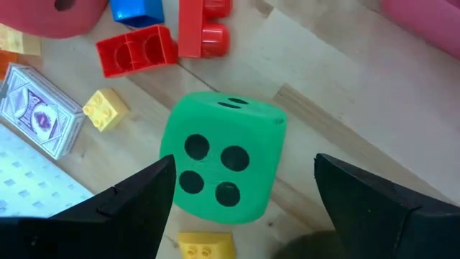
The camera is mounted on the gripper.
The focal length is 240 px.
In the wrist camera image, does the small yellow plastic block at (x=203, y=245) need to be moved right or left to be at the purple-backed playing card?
Left

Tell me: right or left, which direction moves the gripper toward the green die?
Left

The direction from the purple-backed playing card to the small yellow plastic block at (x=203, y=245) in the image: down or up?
Down

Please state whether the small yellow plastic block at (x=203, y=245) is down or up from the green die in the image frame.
Down

